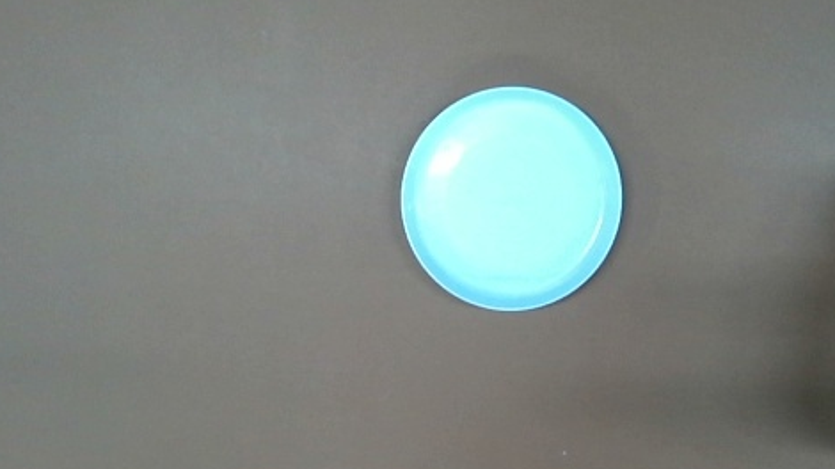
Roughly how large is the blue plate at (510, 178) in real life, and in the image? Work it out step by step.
Actual span ~ 18.4 cm
Edges: (511, 87), (511, 310)
Span in pixels = 310 - 87 = 223 px
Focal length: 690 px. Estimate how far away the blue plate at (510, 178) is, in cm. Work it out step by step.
Depth = focal length * actual span / span in pixels = 690 * 18.4 / 223 = 56.9 cm
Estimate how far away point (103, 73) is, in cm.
59.0
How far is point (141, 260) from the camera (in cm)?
62.0
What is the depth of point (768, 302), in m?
0.600
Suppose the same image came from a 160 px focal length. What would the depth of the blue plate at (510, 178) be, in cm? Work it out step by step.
Depth = focal length * actual span / span in pixels = 160 * 18.4 / 223 = 13.2 cm
